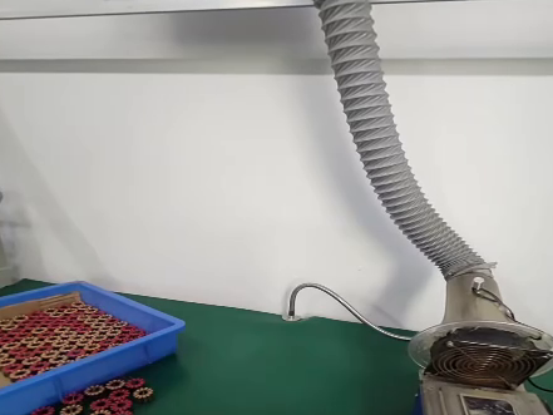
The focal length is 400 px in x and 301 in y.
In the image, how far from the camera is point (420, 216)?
0.61m

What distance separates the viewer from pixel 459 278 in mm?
567

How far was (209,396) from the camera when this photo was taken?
21.52 inches

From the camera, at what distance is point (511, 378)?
435 millimetres

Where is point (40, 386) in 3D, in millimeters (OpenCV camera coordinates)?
(-313, 320, 512)

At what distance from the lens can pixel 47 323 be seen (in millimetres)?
786

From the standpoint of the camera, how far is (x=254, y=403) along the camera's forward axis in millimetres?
525

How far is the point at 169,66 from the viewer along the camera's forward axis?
0.85m

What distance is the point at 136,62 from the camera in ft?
2.84

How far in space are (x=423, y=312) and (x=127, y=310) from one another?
2.007ft

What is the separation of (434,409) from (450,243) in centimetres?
32.7

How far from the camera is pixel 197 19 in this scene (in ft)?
2.53

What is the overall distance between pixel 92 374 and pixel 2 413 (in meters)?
0.12

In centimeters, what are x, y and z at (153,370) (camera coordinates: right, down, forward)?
(-20.6, 36.6, 63.5)

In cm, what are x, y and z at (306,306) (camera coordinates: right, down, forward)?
(7.0, 29.8, 85.7)
